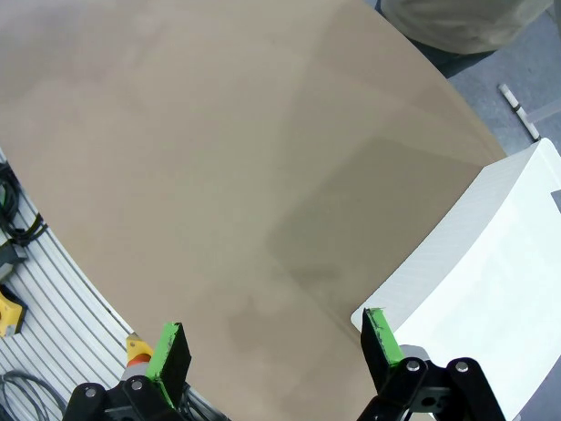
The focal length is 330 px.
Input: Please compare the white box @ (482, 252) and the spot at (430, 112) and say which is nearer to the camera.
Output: The white box @ (482, 252).
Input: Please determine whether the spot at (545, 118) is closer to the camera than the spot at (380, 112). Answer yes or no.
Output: No.
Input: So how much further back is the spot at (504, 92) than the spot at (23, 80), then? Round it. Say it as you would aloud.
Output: Eighty-four centimetres.
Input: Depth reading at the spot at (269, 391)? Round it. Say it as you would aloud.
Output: Thirty-nine centimetres.
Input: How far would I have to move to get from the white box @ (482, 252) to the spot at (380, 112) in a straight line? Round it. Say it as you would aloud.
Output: Twenty-two centimetres.
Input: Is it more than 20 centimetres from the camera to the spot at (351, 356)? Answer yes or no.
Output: Yes.
